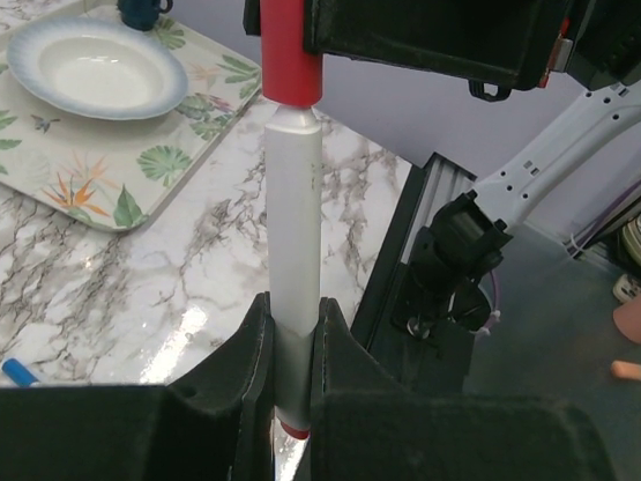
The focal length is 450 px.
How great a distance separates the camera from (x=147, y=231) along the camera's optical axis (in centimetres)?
50.6

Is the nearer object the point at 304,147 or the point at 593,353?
the point at 304,147

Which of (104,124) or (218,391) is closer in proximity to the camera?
(218,391)

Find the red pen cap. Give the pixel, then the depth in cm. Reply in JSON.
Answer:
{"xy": [290, 36], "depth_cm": 8.4}

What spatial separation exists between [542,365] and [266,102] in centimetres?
57.5

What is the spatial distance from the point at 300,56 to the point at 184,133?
1.892ft

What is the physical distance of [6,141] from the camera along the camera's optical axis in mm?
504

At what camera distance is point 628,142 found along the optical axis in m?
0.706

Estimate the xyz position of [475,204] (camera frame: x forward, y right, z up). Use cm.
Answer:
(51.2, 17.5, 4.1)

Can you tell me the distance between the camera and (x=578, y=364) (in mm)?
630

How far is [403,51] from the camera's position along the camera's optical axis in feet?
0.336

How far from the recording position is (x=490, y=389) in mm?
544

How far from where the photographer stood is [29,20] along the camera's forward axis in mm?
661

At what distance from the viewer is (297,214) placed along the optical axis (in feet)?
0.327

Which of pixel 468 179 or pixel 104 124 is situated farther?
pixel 468 179

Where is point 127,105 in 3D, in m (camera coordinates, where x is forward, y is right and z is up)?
(0.592, -0.253, 0.176)

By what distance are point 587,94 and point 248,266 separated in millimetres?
398

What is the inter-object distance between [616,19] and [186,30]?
2.314ft
